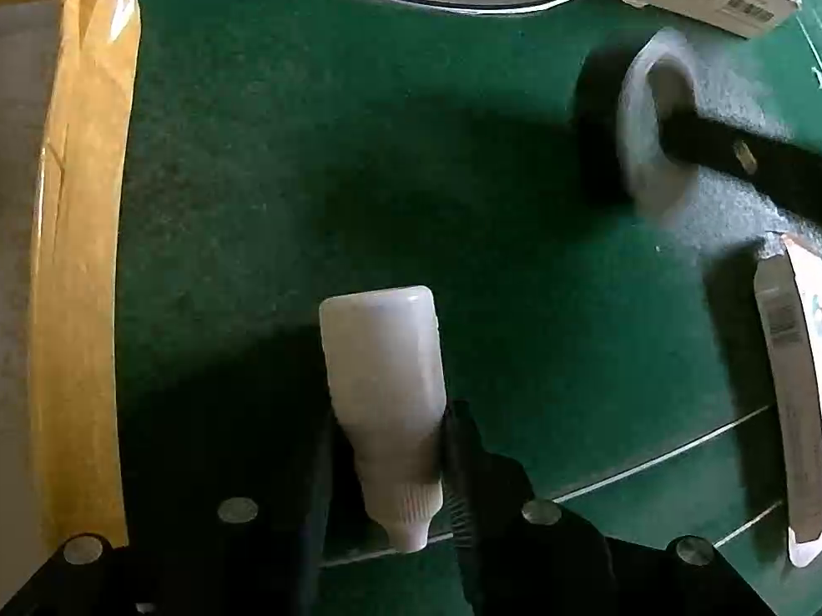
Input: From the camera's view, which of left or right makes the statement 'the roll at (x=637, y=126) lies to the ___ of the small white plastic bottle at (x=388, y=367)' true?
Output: right
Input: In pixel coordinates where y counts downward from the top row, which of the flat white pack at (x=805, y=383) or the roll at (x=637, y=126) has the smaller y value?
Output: the roll
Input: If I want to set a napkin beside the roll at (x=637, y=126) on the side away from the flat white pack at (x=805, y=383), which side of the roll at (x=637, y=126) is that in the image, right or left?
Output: left
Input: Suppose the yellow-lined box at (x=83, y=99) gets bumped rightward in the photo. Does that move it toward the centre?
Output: yes
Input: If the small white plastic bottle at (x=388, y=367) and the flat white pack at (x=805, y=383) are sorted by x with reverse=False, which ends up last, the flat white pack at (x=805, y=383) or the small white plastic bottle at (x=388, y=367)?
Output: the flat white pack
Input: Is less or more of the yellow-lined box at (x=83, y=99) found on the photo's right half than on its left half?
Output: less
